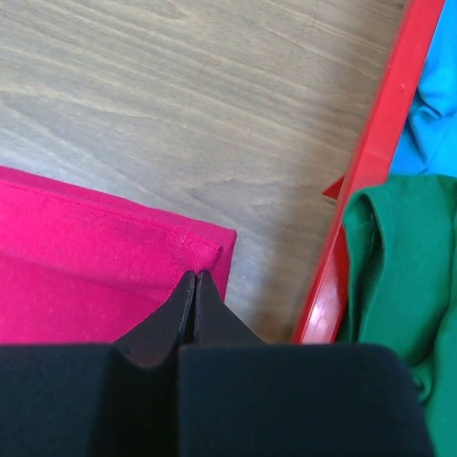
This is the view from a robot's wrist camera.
Input: Would the gripper still be short of the green t-shirt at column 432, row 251 after advancing 1 centimetre in the direction it points? Format: JSON
Output: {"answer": true}
Input: Does reaching the crimson cloth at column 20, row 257 mean moving the hand left or right? Format: JSON
Output: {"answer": "left"}
Input: The crimson cloth: how far in front of the fingers, along the direction the hand points (cm)? Format: JSON
Output: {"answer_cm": 4.2}
Input: In this picture, the green t-shirt is left of the gripper or right? Format: JSON
Output: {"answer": "right"}
